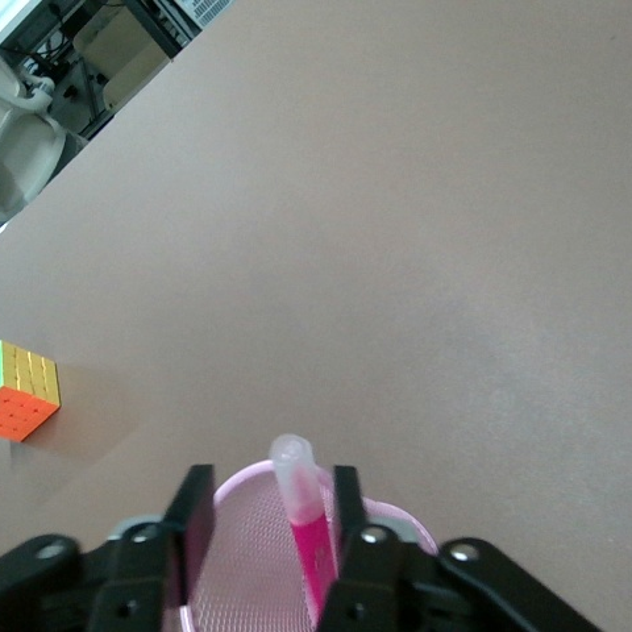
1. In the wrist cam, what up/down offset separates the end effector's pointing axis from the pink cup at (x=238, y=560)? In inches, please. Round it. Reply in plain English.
In the tool frame, the up-or-down offset from the tool line to the pink cup at (x=238, y=560) is 2 inches down.
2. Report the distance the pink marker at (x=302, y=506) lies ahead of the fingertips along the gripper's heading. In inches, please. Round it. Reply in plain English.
The axial distance from the jaws to the pink marker at (x=302, y=506) is 1 inch.
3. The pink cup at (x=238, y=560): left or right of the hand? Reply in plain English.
In this image, the pink cup at (x=238, y=560) sits on the gripper's left.
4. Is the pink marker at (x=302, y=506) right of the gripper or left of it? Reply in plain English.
Relative to the gripper, the pink marker at (x=302, y=506) is on the right.
